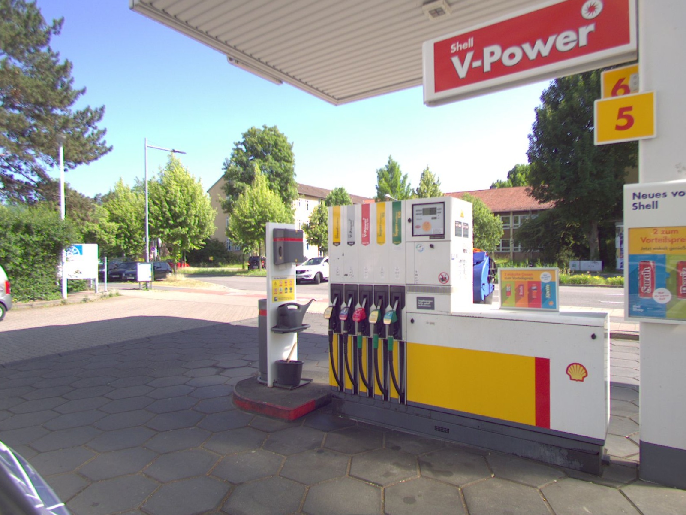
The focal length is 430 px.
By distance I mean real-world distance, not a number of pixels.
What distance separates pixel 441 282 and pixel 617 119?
1618mm

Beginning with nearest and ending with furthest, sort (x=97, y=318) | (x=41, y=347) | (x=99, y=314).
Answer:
(x=41, y=347) < (x=97, y=318) < (x=99, y=314)

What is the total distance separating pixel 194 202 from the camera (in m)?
30.1

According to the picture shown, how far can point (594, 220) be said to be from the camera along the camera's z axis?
1403 inches

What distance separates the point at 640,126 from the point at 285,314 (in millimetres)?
9684

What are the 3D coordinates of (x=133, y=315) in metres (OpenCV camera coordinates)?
(-5.79, 1.55, 12.10)

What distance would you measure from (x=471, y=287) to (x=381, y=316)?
6.71 metres

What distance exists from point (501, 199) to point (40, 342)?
75117mm

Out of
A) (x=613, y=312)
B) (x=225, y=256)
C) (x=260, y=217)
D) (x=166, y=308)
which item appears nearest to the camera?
(x=613, y=312)

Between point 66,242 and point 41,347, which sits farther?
point 66,242

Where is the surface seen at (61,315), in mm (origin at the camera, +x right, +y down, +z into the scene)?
(-8156, 1635, 12769)

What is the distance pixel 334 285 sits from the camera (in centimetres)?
401

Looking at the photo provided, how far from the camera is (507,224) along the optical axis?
74.0m

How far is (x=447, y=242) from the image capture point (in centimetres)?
336

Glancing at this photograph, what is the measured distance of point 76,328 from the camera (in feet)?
32.9

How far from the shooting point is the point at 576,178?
33.5 metres

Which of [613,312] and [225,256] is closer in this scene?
[613,312]

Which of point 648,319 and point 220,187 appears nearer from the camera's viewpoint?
point 648,319

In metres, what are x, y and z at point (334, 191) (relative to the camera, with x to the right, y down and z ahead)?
(-1.33, -10.42, 69.20)

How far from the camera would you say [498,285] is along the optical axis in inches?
128

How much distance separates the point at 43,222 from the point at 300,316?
31.4 feet

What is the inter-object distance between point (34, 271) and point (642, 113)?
671 inches

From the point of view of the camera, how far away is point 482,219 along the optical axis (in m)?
53.0
